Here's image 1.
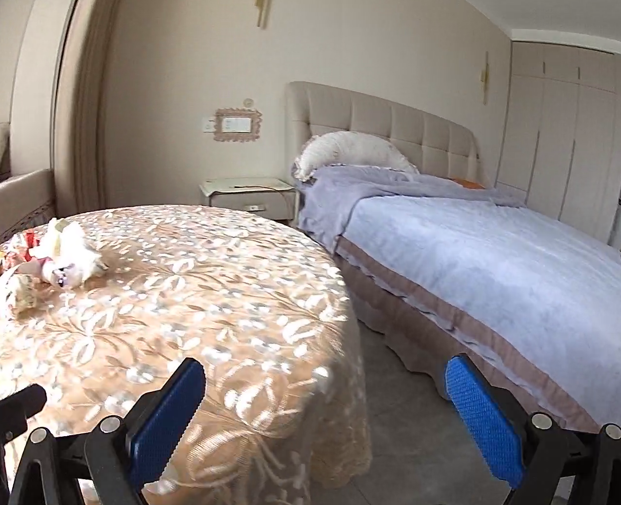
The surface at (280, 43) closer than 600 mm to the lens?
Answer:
no
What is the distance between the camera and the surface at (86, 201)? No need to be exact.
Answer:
1043 mm
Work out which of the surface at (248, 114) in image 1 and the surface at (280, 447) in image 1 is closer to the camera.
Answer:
the surface at (280, 447) in image 1
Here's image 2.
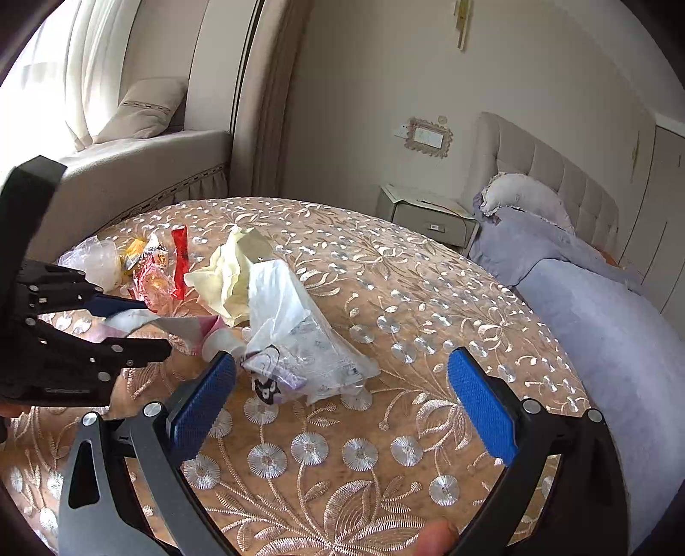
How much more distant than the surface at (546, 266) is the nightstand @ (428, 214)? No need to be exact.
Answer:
400 mm
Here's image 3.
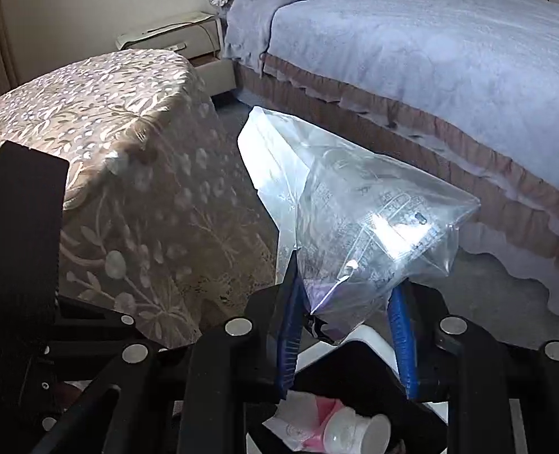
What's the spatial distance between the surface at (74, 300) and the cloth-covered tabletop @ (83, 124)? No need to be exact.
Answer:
266 mm
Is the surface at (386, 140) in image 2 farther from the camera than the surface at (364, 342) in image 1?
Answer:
yes
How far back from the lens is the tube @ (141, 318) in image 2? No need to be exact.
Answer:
146 mm
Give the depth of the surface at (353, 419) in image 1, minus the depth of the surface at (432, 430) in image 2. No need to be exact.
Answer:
144 mm
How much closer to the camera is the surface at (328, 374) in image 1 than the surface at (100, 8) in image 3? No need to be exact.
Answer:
1081 mm
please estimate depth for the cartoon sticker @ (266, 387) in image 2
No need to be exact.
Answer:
149 mm
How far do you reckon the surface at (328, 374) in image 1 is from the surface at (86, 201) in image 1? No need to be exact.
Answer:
1337 mm
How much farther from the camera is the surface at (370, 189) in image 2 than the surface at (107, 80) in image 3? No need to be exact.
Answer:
999 mm
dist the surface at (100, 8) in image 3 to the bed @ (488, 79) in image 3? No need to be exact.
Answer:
1738 mm
